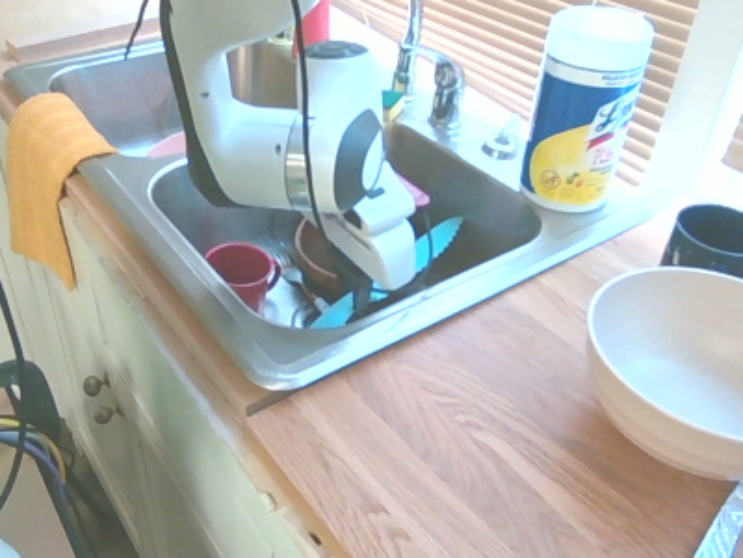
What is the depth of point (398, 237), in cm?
76.7
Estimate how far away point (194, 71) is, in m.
0.639
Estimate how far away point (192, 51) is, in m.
0.616
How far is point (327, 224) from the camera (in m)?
0.867
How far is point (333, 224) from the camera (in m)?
0.853
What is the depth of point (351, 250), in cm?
83.7
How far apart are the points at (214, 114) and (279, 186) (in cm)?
9.6
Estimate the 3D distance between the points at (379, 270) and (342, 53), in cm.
23.6
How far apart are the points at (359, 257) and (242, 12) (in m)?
0.370
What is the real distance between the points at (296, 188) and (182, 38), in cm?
16.5
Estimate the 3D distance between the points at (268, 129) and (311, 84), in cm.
5.9
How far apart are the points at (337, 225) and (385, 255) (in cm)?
10.1
